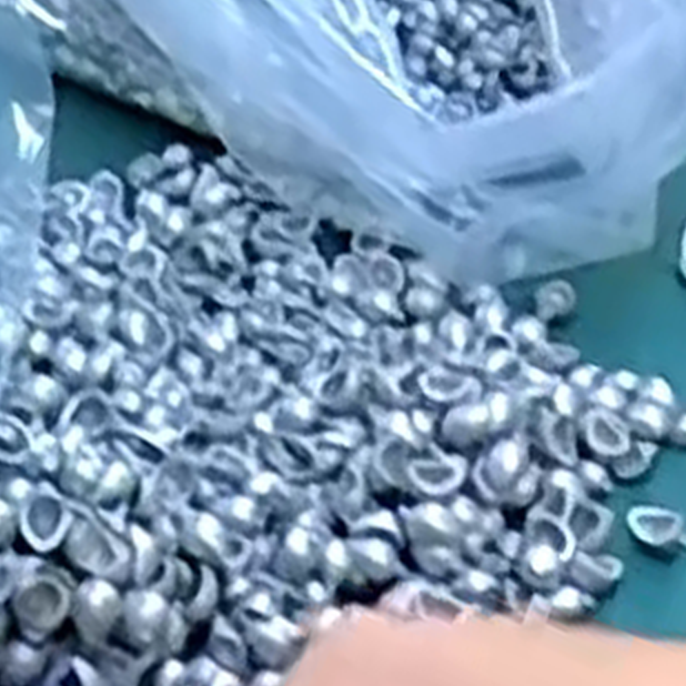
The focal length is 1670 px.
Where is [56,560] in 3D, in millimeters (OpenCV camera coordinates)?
(-58, 43, 345)

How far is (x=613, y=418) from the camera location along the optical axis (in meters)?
0.398

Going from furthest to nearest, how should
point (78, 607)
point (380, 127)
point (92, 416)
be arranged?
1. point (380, 127)
2. point (92, 416)
3. point (78, 607)

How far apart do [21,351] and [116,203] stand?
80mm

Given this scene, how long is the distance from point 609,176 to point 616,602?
0.118m

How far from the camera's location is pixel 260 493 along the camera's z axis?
1.236 feet

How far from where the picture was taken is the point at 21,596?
0.337m

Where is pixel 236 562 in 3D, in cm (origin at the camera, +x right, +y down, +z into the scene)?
(-2.3, 4.6, 36.4)

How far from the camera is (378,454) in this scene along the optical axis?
0.382 meters

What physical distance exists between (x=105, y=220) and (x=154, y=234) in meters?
0.017

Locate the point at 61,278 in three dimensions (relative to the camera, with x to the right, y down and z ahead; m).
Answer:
(-0.072, -0.017, 0.433)

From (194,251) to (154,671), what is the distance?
0.138 metres

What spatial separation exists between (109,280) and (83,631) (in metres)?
0.118

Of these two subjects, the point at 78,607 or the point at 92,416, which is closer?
the point at 78,607

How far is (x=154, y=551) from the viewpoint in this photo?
35.7cm

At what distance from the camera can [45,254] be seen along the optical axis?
0.441 metres

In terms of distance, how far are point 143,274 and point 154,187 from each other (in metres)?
0.049

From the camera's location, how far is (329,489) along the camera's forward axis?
14.98 inches

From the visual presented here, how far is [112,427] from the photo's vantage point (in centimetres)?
38.2

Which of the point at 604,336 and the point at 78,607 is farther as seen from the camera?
the point at 604,336

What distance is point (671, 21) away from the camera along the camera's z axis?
415mm

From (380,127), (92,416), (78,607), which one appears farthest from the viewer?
(380,127)
